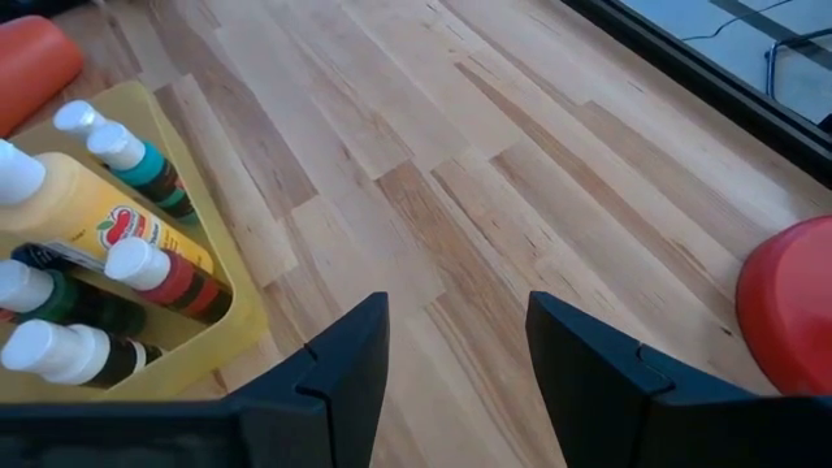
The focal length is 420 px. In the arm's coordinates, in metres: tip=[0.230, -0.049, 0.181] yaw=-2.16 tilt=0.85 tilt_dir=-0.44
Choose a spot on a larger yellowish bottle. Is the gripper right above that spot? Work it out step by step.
Larger yellowish bottle: pixel (90, 213)
Going straight down, the gripper lands at: (489, 394)
Error right in the picture ≈ -0.210 m
Error up in the picture ≈ 0.082 m
Picture right, in the arm's axes = (cos(yaw), sin(yaw)) = (cos(-2.16), sin(-2.16)) = (-0.556, -0.831)
Picture up, in the arm's axes = (-sin(yaw), cos(yaw)) = (0.831, -0.556)
Move = error right × picture right + error up × picture up = -0.210 × (-0.556, -0.831) + 0.082 × (0.831, -0.556) = (0.185, 0.129) m
New position = tip + move = (0.230, -0.049) + (0.185, 0.129) = (0.415, 0.080) m
Distance to move = √(0.185² + 0.129²) = 0.226 m
Lined up (within 0.02 m)? 0.226 ≥ 0.02, so no
